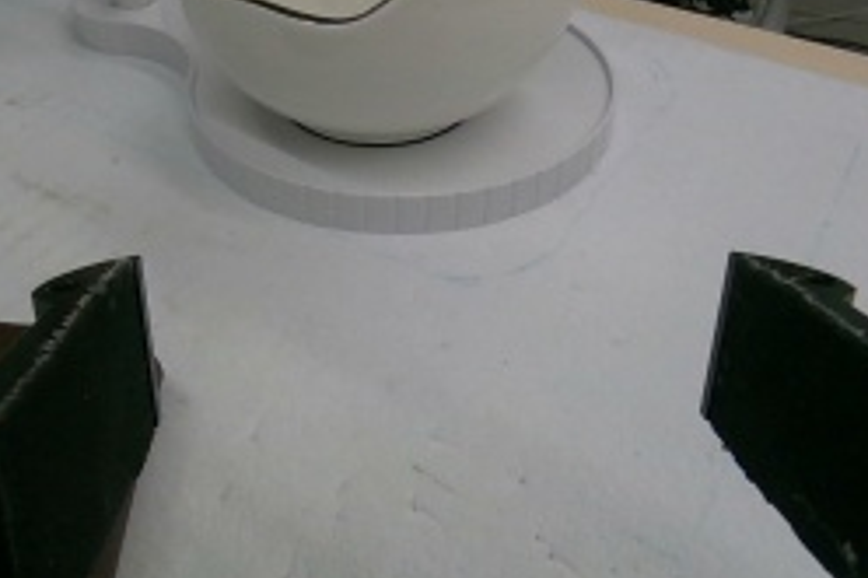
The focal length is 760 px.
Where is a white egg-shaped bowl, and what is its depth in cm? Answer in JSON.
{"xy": [372, 22], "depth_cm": 20.5}
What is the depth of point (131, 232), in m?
0.256
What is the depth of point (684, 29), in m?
0.354
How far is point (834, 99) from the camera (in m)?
0.310
